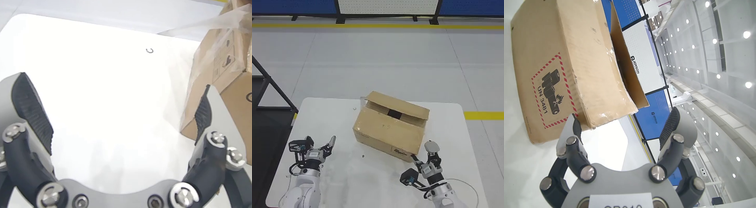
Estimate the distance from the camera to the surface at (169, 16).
167.2 centimetres.
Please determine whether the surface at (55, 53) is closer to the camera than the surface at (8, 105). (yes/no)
No.
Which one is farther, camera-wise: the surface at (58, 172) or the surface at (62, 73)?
The surface at (62, 73).
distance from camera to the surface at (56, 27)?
39.2 centimetres.
